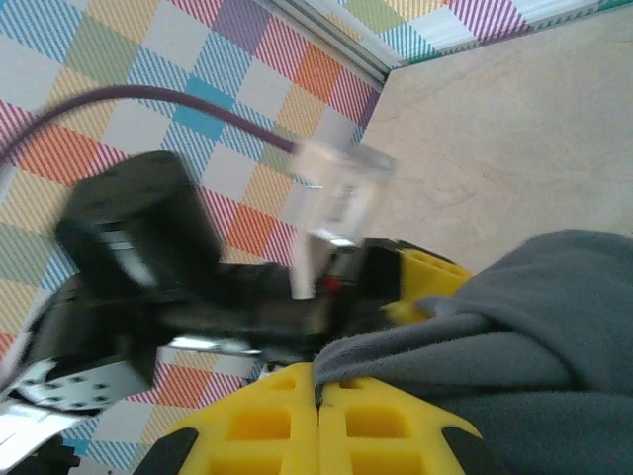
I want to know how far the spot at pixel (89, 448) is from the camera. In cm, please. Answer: about 71.9 centimetres
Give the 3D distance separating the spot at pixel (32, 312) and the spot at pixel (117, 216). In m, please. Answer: about 0.629 metres
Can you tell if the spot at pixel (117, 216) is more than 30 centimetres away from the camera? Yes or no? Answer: no
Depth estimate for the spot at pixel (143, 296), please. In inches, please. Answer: about 7.1 inches
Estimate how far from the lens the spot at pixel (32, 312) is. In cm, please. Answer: about 62.8 centimetres
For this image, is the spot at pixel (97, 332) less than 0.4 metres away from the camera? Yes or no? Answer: yes
